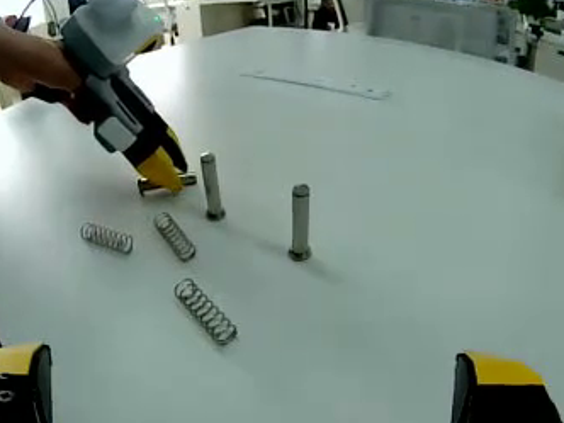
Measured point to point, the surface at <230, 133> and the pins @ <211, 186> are 178 millimetres apart.
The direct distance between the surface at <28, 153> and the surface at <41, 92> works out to 240 millimetres.
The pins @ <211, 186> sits 284 millimetres from the camera.
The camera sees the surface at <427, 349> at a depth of 197 millimetres.
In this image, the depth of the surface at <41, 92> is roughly 249 millimetres.
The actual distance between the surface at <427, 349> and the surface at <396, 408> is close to 45 millimetres.
